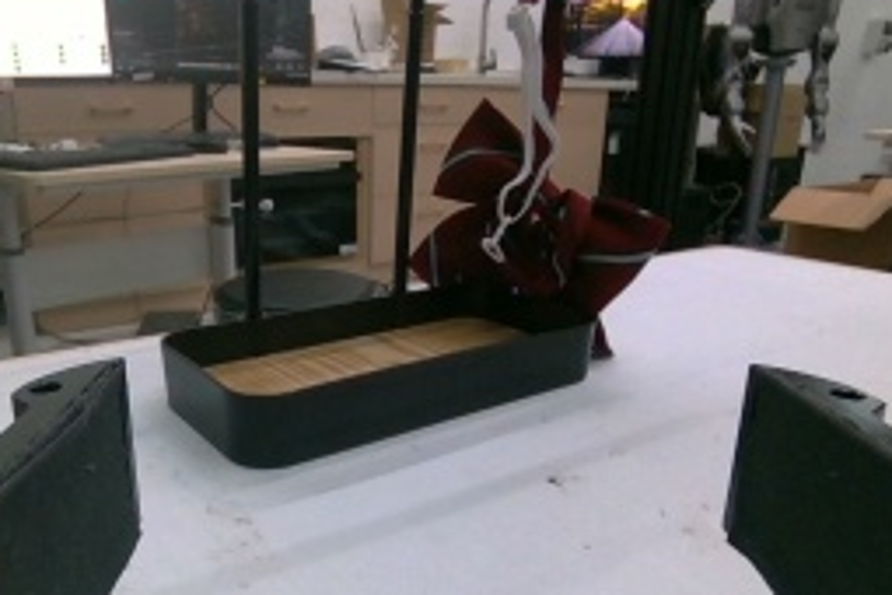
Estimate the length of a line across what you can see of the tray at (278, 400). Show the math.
Real size: about 19.7 cm
Opposite edges: (174, 407), (588, 340)
Size in the image = sqrt((588 - 174)^2 + (407 - 340)^2) = 419 px
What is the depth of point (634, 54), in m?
3.595
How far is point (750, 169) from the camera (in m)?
3.449
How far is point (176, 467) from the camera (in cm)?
29.1
